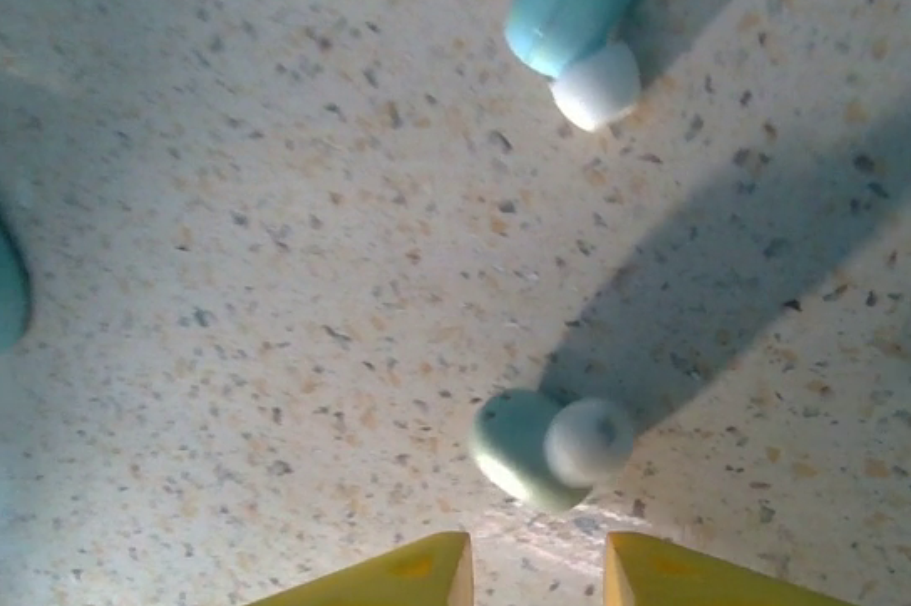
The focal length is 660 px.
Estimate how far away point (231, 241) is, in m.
0.138
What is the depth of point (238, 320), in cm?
14.1
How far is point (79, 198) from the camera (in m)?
0.161
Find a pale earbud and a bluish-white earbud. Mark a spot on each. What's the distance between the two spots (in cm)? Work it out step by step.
Pale earbud: pixel (551, 447), depth ≈ 9.9 cm
Bluish-white earbud: pixel (576, 15), depth ≈ 8.5 cm
Gap across the image ≈ 5.9 cm
Depth gap = 9.9 - 8.5 = 1.4 cm
Total distance = sqrt(gap across the image^2 + depth gap^2) = sqrt(5.9^2 + 1.4^2) = 6.1 cm
